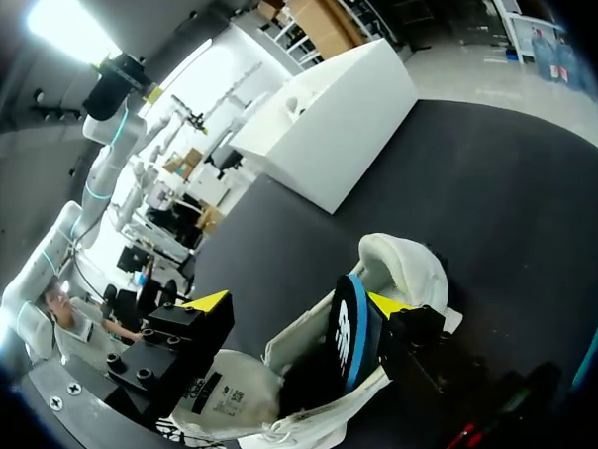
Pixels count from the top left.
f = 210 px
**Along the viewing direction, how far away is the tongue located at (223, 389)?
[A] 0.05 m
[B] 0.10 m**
B

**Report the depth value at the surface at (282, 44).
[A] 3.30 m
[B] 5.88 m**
A

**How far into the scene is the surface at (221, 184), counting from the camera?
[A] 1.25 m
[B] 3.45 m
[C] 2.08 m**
B

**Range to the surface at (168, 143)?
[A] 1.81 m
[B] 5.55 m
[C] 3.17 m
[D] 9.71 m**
A

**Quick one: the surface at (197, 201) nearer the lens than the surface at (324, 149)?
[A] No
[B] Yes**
A

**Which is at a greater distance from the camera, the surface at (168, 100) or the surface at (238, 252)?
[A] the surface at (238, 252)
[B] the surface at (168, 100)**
B

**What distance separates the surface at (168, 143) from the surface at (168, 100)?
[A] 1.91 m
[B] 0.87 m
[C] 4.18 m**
B

